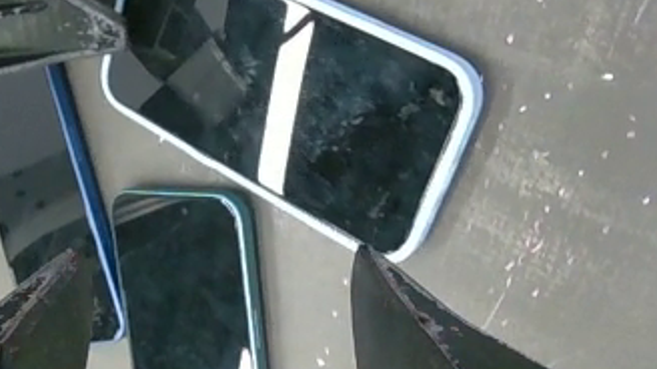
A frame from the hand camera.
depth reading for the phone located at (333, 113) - 27.3 cm
